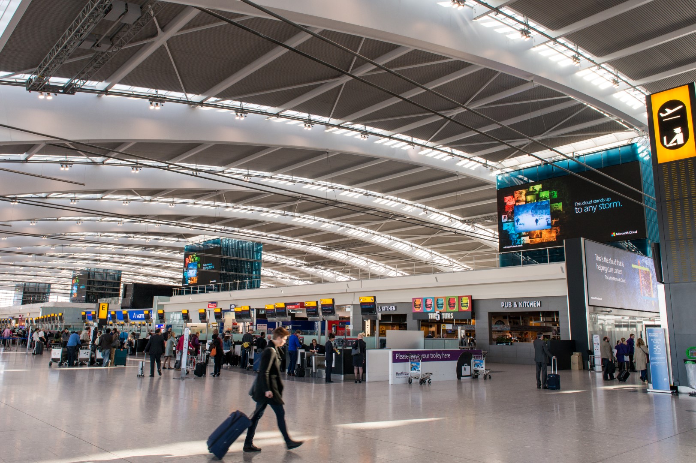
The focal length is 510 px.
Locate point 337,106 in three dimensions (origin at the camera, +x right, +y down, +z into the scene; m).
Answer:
(-0.38, -4.39, 17.84)

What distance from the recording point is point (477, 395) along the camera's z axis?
11.4 m

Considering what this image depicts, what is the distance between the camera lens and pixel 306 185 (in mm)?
27406

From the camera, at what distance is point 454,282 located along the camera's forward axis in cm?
2520

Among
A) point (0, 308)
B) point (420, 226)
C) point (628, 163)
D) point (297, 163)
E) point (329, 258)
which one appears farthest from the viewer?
point (0, 308)

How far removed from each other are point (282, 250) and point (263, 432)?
4132 centimetres

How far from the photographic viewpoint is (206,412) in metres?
8.51

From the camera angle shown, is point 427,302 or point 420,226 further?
point 420,226

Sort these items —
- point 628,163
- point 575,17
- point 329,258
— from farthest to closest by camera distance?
point 329,258 → point 628,163 → point 575,17

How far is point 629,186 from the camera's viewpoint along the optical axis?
61.6 feet

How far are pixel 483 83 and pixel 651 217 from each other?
982 cm

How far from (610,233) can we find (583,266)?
2011 millimetres

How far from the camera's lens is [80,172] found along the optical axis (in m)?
22.5

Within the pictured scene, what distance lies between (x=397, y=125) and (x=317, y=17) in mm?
9868

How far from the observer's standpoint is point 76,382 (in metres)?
12.7

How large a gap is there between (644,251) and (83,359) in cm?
2381

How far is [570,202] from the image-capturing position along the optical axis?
20.8 meters

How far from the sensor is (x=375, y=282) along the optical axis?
2891cm

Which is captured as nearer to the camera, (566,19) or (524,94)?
(566,19)

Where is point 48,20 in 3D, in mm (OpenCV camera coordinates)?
(-7008, -4938, 11867)

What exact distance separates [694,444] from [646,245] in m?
18.5

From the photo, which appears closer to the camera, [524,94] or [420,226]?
[524,94]

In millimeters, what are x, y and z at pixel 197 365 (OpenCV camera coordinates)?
(-4492, 4012, 15148)
